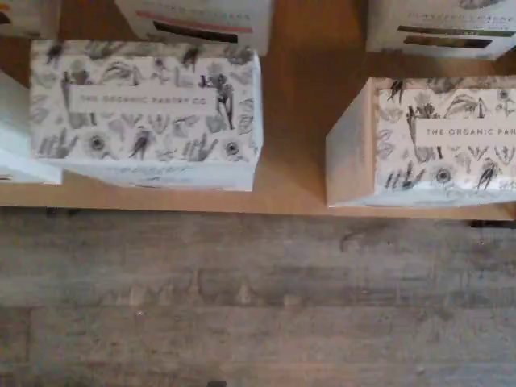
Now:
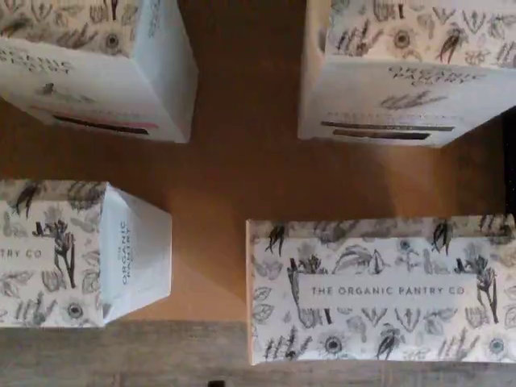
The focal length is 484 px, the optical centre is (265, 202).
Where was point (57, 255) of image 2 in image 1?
[219, 103]
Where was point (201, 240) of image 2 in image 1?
[279, 143]
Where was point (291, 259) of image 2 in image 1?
[409, 106]
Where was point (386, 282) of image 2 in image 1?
[488, 125]
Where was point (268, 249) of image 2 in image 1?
[390, 99]
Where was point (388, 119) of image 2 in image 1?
[460, 22]
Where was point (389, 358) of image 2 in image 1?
[488, 187]
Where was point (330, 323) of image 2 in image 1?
[441, 158]
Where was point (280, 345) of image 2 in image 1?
[399, 176]
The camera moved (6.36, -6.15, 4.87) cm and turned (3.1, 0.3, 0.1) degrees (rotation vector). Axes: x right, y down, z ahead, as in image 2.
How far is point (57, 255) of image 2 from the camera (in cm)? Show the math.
Match in image 1: (219, 103)
Lens distortion: small
Without the rotation = (219, 103) rotated by (-3.1, -0.3, -0.1) degrees = (217, 130)
Shift in x = 217 - 57 = 160 px
Pixels from centre = 217 - 265 = -48 px
Depth = (focal length * move right - pixels from centre * move ahead) / shift = (484 * 6.36 - (-48) * 4.87) / 160 = (3078.24 - (-233.76)) / 160 = 3312 / 160 = 20.7 cm
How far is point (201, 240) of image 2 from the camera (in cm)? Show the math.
Match in image 1: (279, 143)
Lens distortion: small
Without the rotation = (279, 143) rotated by (-3.1, -0.3, -0.1) degrees = (276, 169)
Shift in x = 276 - 201 = 75 px
Pixels from centre = 276 - 265 = 11 px
Depth = (focal length * move right - pixels from centre * move ahead) / shift = (484 * 6.36 - 11 * 4.87) / 75 = (3078.24 - 53.57) / 75 = 3024.67 / 75 = 40.3 cm
